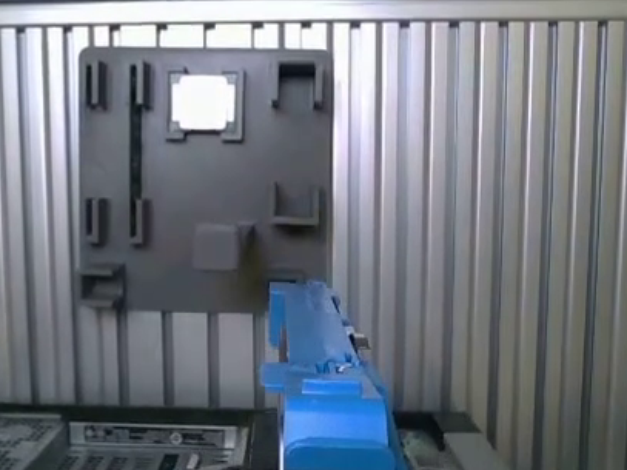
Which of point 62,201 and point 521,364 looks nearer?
point 62,201

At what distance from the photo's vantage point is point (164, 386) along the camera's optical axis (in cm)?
50.8

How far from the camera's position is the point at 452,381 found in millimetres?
523

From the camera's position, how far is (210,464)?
1.513ft

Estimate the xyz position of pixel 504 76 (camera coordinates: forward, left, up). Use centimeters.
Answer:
(51.5, -15.6, 13.0)

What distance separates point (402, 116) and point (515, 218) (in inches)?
4.94

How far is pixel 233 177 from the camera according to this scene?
49.8 cm

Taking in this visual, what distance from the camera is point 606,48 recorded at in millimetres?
519

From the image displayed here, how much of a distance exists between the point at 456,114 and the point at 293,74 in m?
0.138

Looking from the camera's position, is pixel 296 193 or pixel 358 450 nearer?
pixel 358 450

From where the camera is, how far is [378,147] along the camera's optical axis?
20.08 inches

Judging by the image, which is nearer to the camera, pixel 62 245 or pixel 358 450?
pixel 358 450

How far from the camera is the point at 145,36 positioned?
1.622 ft

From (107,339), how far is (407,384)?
0.257m

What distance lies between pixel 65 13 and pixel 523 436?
1.716 feet

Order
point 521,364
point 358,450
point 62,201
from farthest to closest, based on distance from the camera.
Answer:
point 521,364 → point 62,201 → point 358,450

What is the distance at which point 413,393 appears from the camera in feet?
1.712

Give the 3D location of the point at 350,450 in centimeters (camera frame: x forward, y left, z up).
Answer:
(11.0, -0.7, -3.9)

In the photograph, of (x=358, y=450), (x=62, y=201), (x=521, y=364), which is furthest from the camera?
(x=521, y=364)

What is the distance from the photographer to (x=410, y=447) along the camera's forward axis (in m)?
0.475

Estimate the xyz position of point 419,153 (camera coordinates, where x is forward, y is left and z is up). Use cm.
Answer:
(51.3, -8.7, 6.7)

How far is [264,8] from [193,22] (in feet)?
0.194

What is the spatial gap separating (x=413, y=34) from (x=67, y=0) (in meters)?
0.287
